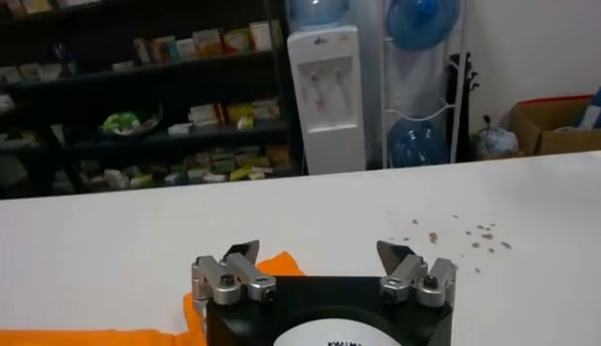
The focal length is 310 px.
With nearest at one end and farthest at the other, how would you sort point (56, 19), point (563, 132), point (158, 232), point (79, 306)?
point (79, 306) < point (158, 232) < point (563, 132) < point (56, 19)

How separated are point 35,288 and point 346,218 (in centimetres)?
39.3

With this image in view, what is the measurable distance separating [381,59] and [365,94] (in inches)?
15.64

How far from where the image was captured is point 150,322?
0.304 metres

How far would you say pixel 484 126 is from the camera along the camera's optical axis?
164.7cm

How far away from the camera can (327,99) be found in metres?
1.428

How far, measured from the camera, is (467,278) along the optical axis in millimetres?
291

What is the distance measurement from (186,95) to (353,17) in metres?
1.051

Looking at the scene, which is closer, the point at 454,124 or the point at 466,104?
the point at 454,124

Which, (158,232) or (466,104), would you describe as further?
(466,104)

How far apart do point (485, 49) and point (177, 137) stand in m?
1.675

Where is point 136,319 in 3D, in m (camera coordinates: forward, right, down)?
(0.311, -0.171, 0.147)

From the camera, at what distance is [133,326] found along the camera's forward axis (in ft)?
0.997

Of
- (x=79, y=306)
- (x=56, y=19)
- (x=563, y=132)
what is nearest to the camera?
(x=79, y=306)

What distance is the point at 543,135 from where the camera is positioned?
142.3cm

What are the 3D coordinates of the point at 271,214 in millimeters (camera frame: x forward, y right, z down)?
(422, -44, 55)

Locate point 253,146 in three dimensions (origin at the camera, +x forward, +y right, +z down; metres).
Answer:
(1.894, -0.313, -0.172)

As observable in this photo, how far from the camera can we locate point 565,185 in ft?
1.237

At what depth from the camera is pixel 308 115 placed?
1465 millimetres

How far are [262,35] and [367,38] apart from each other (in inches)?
21.66

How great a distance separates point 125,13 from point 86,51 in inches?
14.33

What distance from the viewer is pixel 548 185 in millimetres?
382

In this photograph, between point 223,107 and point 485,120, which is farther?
point 223,107
